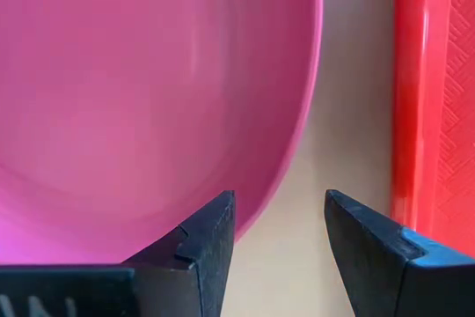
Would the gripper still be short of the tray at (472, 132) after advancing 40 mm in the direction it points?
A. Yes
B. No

B

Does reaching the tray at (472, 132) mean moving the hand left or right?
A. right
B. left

A

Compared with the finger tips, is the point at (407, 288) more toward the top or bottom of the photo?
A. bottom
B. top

A

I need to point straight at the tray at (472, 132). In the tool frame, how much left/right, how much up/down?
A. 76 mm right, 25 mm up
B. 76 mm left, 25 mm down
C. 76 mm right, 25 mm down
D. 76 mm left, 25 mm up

A

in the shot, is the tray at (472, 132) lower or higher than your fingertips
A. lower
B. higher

B

